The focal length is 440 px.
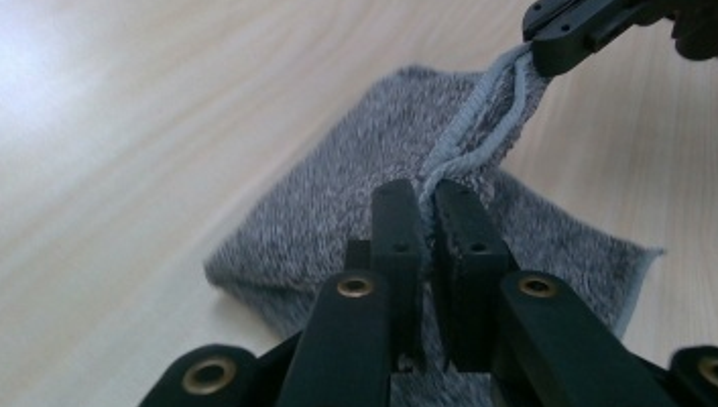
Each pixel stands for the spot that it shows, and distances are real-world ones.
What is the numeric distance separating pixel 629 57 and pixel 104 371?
0.420 m

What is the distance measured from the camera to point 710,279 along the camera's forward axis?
23.7 centimetres

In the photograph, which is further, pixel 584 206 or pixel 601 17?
pixel 584 206

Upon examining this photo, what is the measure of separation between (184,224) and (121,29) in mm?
150

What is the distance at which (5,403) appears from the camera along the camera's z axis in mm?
155

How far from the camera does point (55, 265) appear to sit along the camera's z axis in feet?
0.602

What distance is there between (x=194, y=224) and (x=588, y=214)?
0.697ft

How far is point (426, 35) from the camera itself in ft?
1.067

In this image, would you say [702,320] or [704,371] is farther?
[702,320]

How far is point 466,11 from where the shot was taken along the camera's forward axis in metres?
0.357

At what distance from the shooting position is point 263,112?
9.90 inches

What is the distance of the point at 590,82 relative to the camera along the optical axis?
32.9 cm

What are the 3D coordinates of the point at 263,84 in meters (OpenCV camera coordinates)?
(-0.057, -0.072, 0.265)

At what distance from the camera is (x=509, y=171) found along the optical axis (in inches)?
10.12

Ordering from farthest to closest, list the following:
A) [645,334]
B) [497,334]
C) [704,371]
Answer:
[645,334] → [497,334] → [704,371]

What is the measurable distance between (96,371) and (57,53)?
183 mm

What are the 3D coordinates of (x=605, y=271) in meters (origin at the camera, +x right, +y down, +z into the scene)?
(0.127, 0.035, 0.222)

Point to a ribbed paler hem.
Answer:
[466,117]
